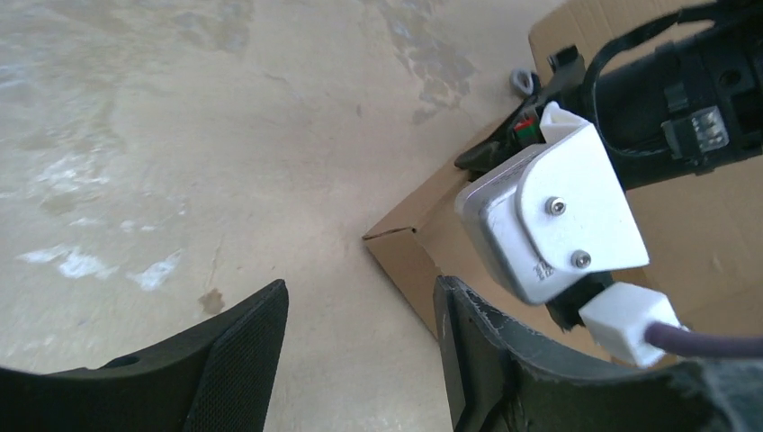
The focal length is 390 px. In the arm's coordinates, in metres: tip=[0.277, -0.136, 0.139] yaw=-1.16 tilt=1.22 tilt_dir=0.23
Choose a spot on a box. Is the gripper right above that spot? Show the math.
Box: at (697, 213)
Spot straight below the gripper: (286, 311)
Error right in the picture ~ 0.308 m
Error up in the picture ~ 0.085 m
Picture right, in the arm's axes = (cos(yaw), sin(yaw)) = (cos(-1.16), sin(-1.16)) = (0.399, -0.917)
Picture up, in the arm's axes = (-sin(yaw), cos(yaw)) = (0.917, 0.399)
Move = error right * picture right + error up * picture up = 0.308 * (0.399, -0.917) + 0.085 * (0.917, 0.399) = (0.201, -0.249) m
New position = tip + move = (0.277, -0.136) + (0.201, -0.249) = (0.478, -0.385) m
Length of the move = sqrt(0.201**2 + (-0.249)**2) = 0.320 m
Lined up (within 0.02 m)? 0.320 >= 0.02, so no
